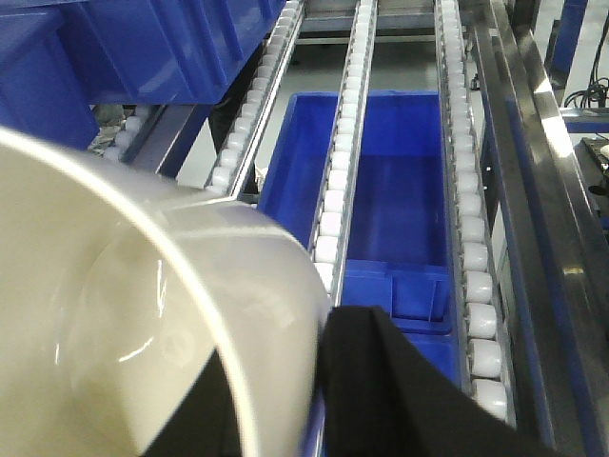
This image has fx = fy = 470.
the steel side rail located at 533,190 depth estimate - 48.9 centimeters
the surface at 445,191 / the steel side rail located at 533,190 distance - 9.0 centimeters
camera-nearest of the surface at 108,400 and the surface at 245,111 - the surface at 108,400
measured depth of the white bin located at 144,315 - 16.0 centimeters
